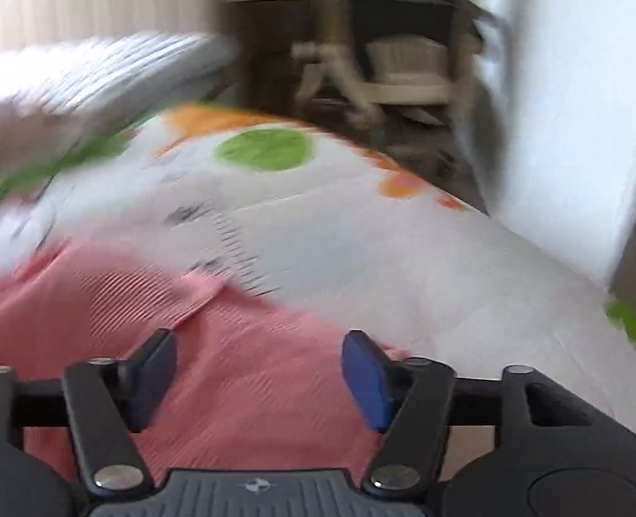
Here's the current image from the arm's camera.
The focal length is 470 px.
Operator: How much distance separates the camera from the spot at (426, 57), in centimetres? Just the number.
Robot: 114
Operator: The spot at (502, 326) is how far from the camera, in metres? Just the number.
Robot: 0.33
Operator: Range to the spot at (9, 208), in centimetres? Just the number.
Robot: 46
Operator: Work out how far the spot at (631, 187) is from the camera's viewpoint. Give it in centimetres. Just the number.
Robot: 60
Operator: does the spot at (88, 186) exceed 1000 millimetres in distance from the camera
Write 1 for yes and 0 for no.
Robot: 0
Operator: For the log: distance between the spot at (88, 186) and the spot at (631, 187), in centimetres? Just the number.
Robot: 77
